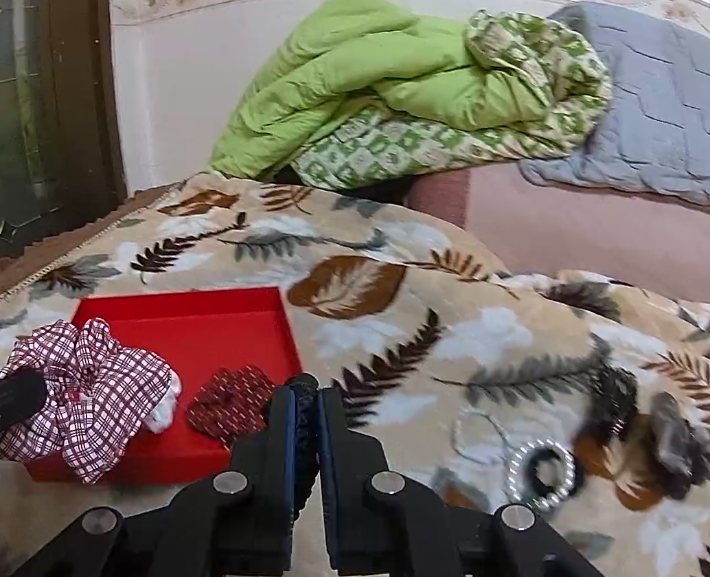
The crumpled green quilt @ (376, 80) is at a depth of 65.4 centimeters.
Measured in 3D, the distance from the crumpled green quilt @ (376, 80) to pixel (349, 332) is 44.4 centimeters.
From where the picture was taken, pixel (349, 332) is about 46.4 centimeters away.
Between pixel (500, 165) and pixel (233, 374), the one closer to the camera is pixel (233, 374).
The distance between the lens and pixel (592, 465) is 30.2 centimeters.
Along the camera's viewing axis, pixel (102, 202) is 103.5 centimeters out.
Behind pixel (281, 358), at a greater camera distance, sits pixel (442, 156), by 20.7 centimeters.
